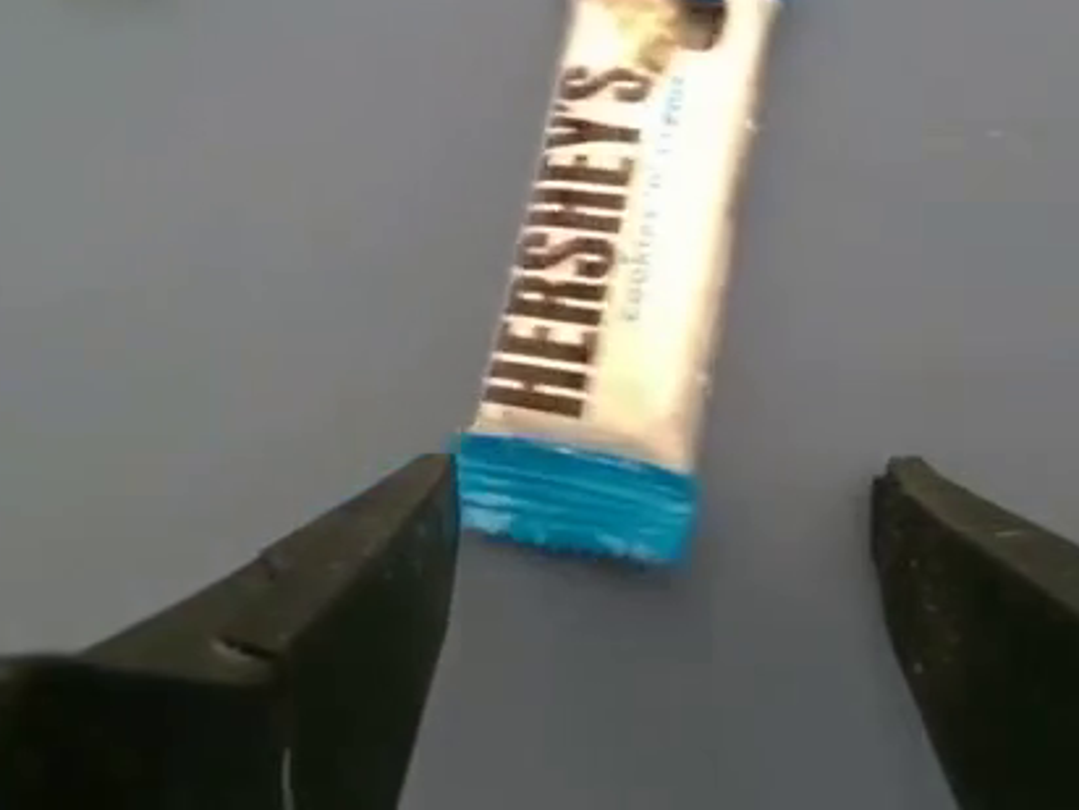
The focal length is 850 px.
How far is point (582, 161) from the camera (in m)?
0.12
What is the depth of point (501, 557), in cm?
11.5
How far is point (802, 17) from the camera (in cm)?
13.2
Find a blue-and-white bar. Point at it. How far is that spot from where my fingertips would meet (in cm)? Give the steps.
Where the fingertips would meet: pixel (674, 490), depth ≈ 10.9 cm
Blue-and-white bar: pixel (627, 234), depth ≈ 11.8 cm
Ahead = object depth - fingertip depth = 11.8 - 10.9 = 0.9 cm
Right of the fingertips ≈ -0.6 cm
Down from the fingertips ≈ -3.4 cm
Total distance = √(ahead² + right² + down²) = √(0.9² + (-0.6)² + (-3.4)²) = 3.6 cm
